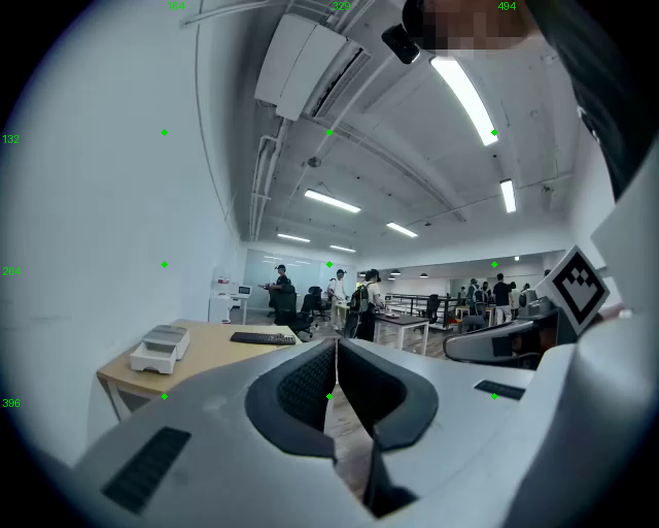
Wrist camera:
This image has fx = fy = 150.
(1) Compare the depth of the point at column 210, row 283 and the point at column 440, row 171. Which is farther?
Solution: The point at column 440, row 171.
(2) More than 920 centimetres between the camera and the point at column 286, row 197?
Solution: Nope.
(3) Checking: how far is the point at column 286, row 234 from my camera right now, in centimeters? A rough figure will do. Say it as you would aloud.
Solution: Five hundred seventeen centimetres.
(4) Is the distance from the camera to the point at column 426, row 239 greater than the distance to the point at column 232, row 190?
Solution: Yep.
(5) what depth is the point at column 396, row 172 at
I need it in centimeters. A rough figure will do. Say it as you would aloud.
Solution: Two hundred seventy-eight centimetres.
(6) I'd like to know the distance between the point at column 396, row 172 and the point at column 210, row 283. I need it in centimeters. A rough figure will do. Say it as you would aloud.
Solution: Three hundred eighty-five centimetres.
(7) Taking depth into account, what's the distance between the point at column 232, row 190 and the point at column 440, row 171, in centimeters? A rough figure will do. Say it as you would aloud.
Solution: Three hundred seventy-four centimetres.
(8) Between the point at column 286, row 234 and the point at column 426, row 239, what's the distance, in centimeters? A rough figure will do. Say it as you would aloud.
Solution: Four hundred eighty-three centimetres.
